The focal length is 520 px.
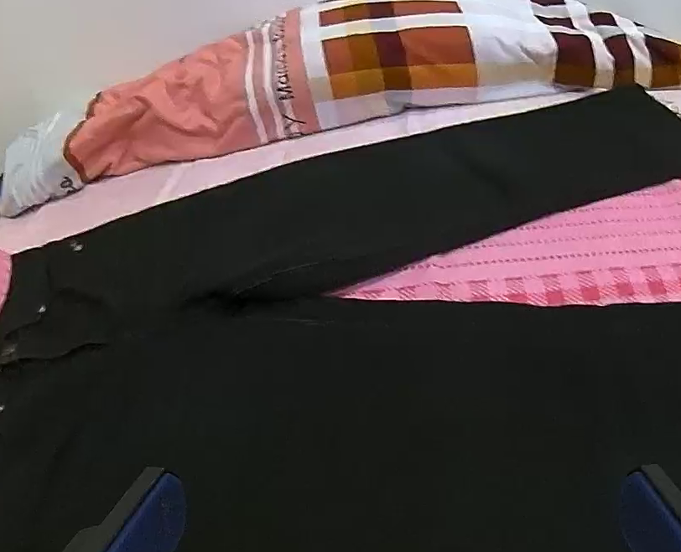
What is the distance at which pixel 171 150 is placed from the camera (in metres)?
0.622

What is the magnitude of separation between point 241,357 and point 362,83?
1.206ft

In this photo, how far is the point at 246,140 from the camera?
1.968 feet

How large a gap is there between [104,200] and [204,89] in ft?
0.604

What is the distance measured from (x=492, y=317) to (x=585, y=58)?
1.373 ft

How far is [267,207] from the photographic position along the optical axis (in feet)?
1.559

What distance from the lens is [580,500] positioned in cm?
21.0

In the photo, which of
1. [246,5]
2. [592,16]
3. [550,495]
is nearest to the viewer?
[550,495]

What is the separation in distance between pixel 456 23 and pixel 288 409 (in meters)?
0.476

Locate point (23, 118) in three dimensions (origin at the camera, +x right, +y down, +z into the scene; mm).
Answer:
(-555, -281, 747)

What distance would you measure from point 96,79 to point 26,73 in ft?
0.466

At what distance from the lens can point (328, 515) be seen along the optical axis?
9.22 inches

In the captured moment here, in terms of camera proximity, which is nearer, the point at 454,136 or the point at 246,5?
the point at 454,136

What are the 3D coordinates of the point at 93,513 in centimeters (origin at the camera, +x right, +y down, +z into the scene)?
(-14.8, 13.3, 25.3)

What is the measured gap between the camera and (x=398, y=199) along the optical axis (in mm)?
444

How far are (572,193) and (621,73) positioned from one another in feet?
0.878

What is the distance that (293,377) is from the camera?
301mm

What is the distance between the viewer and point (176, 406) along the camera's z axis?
30.1 centimetres

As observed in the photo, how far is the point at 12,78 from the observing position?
700mm

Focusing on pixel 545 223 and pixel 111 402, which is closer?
pixel 111 402

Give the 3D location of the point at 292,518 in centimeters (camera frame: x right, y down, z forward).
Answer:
(-2.6, 11.9, 23.6)

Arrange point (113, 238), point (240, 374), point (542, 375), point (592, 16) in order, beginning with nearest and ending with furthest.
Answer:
point (542, 375) → point (240, 374) → point (113, 238) → point (592, 16)

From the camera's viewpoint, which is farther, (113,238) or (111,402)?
(113,238)
